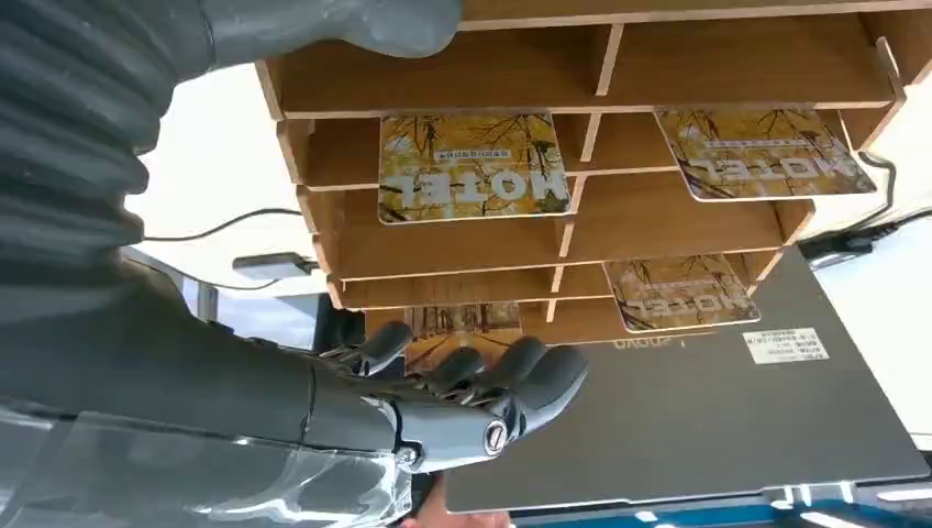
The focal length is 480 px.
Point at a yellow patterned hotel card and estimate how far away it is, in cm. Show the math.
Location: (677, 292)
Edges: (615, 298), (743, 286)
Apparent span = sqrt((743 - 615)^2 + (298 - 286)^2) = 129 px
True span ≈ 5.3 cm
Depth = focal length * true span / apparent span = 480 * 5.3 / 129 = 19.7 cm
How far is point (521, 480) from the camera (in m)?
0.342
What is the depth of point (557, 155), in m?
0.142
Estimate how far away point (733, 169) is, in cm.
13.7
